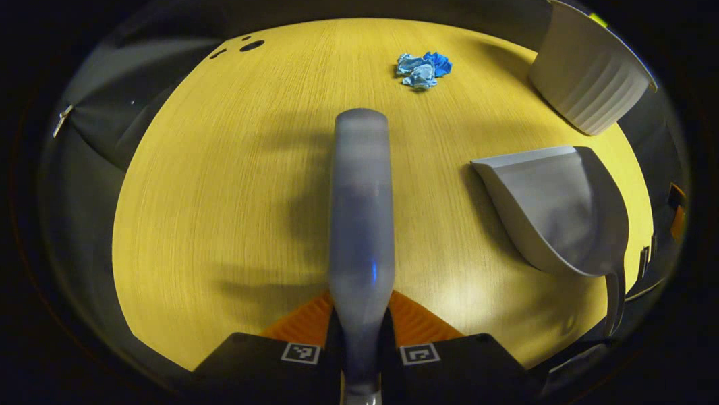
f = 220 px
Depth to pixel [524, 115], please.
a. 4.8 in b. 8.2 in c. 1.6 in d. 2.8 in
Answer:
b
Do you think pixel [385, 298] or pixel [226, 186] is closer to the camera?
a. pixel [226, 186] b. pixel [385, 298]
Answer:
b
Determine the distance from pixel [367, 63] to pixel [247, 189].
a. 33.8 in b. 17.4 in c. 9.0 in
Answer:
c
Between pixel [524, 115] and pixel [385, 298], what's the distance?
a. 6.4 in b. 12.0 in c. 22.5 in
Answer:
b
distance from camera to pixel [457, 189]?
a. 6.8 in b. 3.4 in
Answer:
a
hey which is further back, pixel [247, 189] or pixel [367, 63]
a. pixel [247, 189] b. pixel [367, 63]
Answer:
b
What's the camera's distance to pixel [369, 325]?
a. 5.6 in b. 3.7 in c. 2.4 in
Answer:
b
